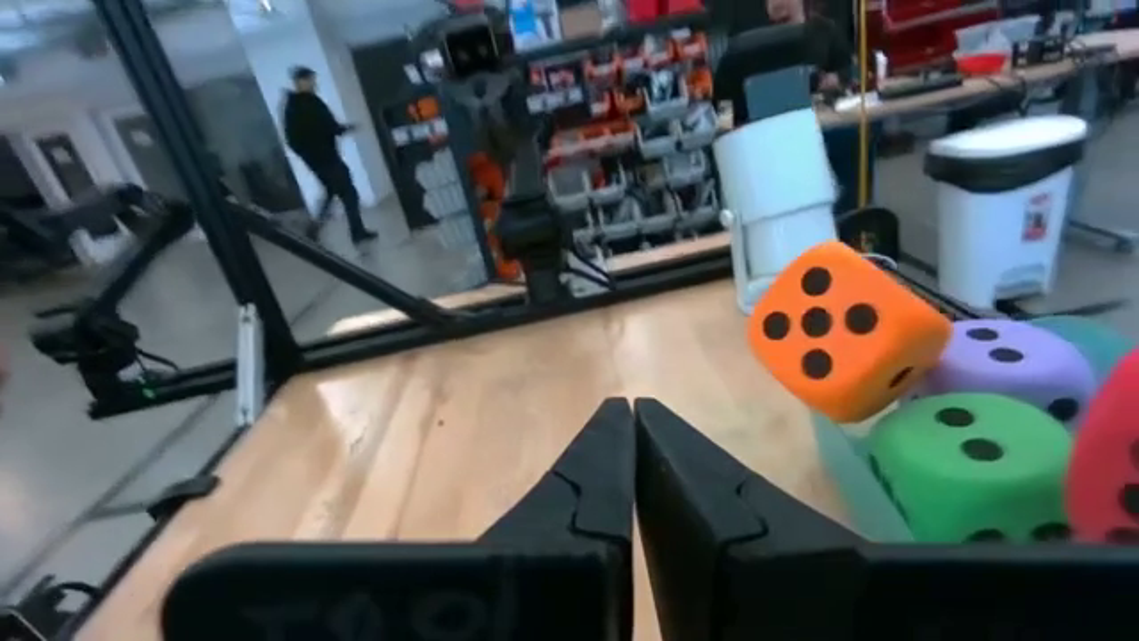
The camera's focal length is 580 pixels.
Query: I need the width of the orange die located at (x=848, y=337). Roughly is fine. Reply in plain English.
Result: roughly 9 cm
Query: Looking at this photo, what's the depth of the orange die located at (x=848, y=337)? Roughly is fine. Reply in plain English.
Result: It's about 30 cm away.
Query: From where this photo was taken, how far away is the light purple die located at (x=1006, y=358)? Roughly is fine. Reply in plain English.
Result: Roughly 32 cm from the viewpoint.
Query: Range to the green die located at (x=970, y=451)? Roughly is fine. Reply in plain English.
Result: 27 cm from the camera.
